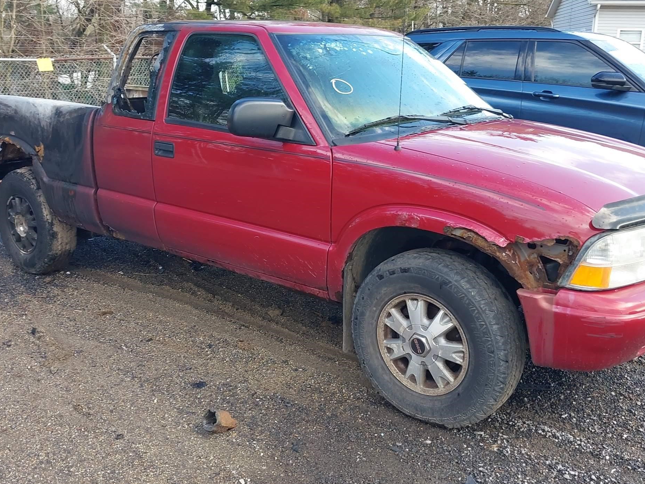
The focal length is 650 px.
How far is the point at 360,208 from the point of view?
126 inches

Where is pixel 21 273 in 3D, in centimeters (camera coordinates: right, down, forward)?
(-245, 26, 530)

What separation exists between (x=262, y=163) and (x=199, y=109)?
700 millimetres

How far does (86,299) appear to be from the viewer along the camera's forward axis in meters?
4.77

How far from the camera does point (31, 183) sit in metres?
5.01

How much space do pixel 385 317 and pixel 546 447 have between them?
3.02ft

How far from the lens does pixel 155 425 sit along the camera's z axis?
3165mm

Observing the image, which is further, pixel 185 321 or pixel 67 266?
pixel 67 266

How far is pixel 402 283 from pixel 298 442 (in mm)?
874

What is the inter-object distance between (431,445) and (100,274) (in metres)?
3.29

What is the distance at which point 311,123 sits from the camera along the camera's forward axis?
133 inches

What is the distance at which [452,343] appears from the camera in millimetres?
3032

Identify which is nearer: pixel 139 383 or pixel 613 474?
pixel 613 474

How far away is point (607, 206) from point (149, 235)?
2.82 metres

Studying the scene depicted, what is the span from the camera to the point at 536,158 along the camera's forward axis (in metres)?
3.08

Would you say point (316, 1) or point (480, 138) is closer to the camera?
point (480, 138)

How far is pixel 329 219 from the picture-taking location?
3.35 meters

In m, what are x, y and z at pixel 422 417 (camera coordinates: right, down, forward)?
(0.47, 0.83, 3.13)

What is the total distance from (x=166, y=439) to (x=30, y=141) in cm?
291

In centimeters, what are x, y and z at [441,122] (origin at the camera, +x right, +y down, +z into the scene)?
(67, -67, 365)

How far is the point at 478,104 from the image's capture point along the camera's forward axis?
4136mm

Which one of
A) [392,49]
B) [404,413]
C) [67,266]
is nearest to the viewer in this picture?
[404,413]

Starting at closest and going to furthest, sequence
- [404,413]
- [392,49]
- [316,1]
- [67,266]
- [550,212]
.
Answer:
[550,212] < [404,413] < [392,49] < [67,266] < [316,1]
